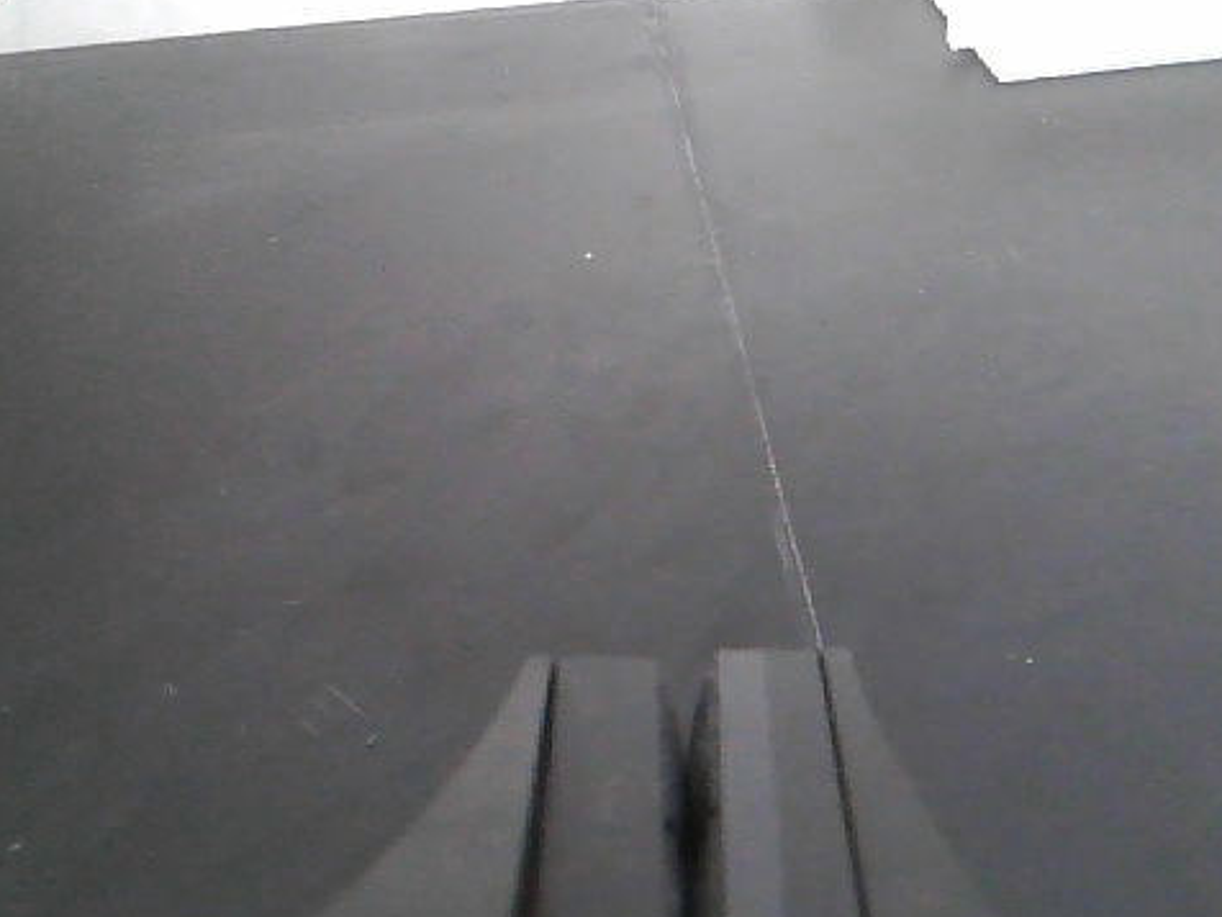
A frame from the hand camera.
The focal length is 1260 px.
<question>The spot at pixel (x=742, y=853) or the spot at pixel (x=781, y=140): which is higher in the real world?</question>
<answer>spot at pixel (x=742, y=853)</answer>
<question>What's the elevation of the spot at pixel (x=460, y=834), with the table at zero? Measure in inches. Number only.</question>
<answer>6.1</answer>
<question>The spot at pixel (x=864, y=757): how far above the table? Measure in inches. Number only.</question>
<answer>6.0</answer>
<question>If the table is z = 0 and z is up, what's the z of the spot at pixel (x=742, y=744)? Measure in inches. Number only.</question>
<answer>6.1</answer>
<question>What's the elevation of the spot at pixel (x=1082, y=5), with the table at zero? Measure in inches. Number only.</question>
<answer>1.4</answer>
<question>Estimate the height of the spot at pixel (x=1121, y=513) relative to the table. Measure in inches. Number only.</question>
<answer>0.0</answer>
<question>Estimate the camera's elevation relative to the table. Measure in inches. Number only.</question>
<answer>9.0</answer>
